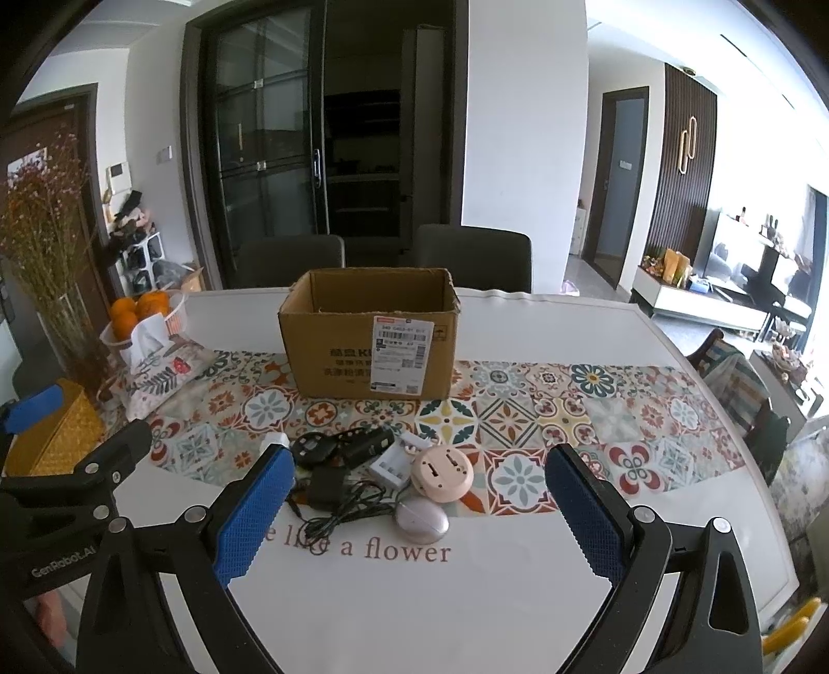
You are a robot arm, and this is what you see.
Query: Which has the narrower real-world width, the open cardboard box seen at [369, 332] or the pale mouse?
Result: The pale mouse.
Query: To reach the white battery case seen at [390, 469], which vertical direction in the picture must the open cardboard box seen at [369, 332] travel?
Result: Down.
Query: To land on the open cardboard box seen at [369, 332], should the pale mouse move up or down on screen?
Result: Up.
